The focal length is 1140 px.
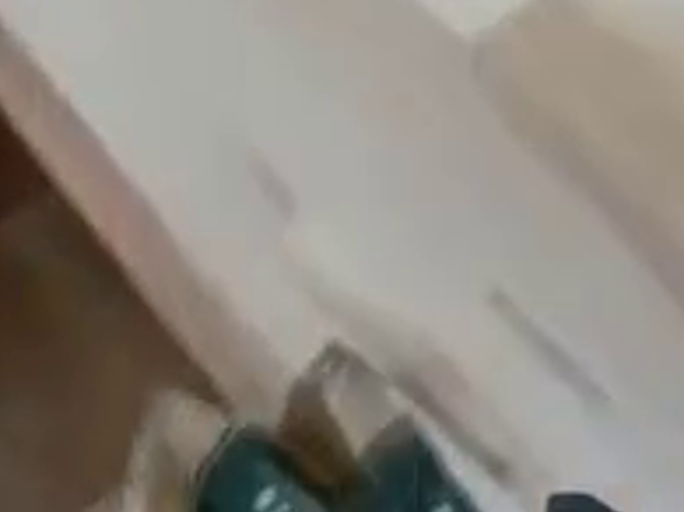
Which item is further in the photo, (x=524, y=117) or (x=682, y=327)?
(x=524, y=117)

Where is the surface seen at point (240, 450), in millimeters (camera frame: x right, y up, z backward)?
(-11, -22, -128)

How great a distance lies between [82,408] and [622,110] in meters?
0.110

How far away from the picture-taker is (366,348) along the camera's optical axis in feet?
0.649

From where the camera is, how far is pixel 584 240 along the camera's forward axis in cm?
20.0

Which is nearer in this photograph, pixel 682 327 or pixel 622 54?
pixel 682 327

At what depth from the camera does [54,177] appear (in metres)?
0.167

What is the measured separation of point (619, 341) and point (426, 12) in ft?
0.259

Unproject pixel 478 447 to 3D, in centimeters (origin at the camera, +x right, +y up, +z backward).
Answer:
(2.3, -3.2, -18.6)

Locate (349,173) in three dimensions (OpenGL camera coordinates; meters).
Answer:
(0.001, 0.015, -0.215)

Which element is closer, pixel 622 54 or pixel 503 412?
pixel 503 412

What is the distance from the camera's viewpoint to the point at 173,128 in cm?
22.7

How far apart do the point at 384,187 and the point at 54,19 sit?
8.4cm

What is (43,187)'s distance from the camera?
0.678 ft

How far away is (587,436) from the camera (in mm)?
184

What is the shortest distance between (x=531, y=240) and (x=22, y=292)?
3.59 inches

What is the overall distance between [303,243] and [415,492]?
3.96 inches

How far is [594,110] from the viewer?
0.695 feet

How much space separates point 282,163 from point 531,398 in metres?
0.066

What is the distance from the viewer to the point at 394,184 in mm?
212

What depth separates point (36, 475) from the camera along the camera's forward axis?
190mm
